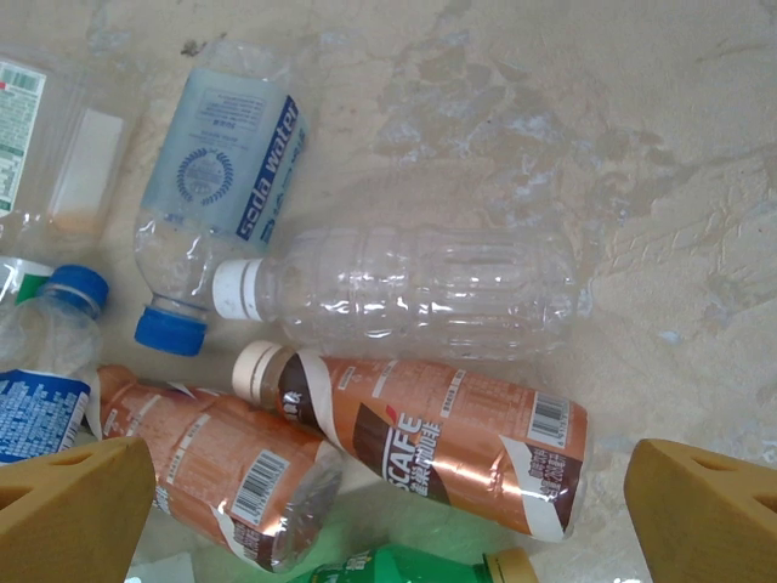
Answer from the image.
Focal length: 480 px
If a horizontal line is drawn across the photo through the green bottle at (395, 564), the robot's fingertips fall above it.
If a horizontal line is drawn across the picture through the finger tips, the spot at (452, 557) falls below it.
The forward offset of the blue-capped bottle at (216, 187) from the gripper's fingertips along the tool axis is 155 mm.
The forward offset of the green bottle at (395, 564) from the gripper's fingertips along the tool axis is 59 mm.
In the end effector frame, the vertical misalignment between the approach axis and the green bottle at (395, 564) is 123 mm down.
